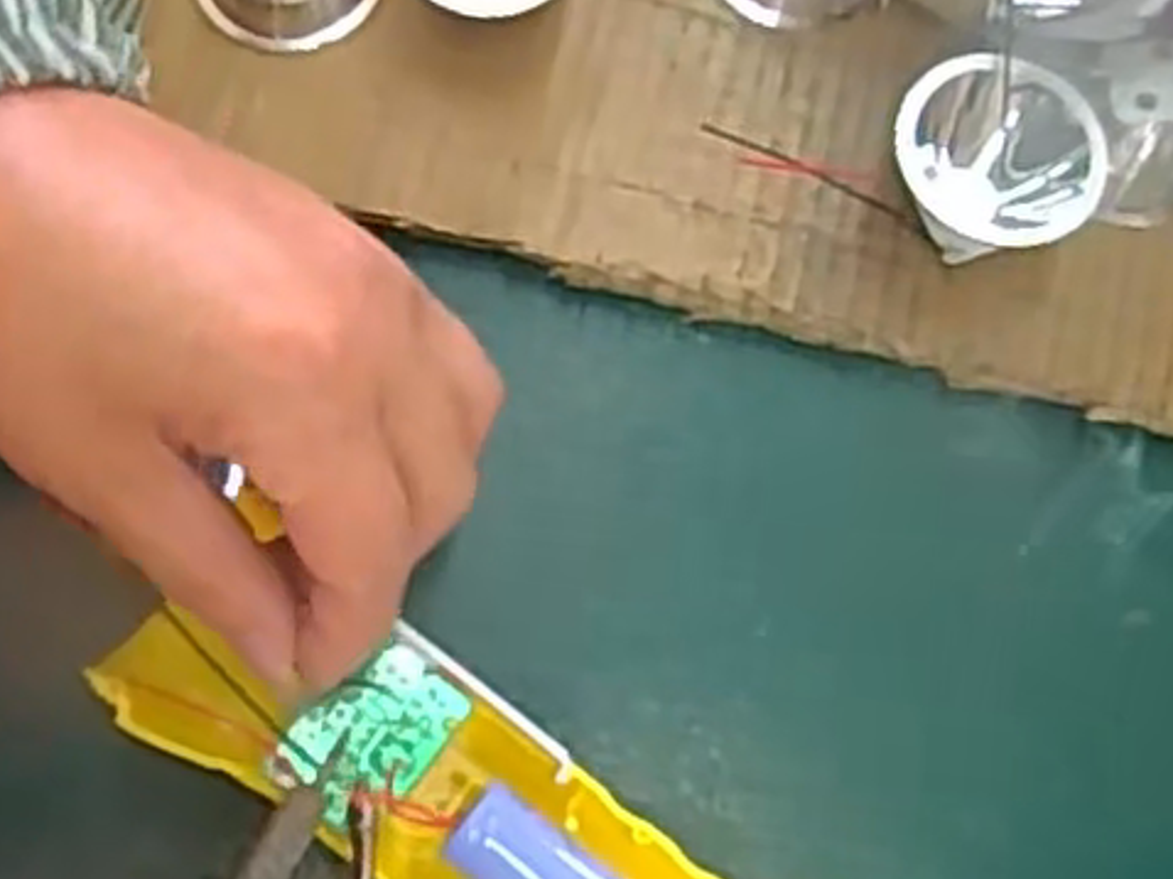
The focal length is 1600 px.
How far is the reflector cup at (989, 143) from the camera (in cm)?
34.7
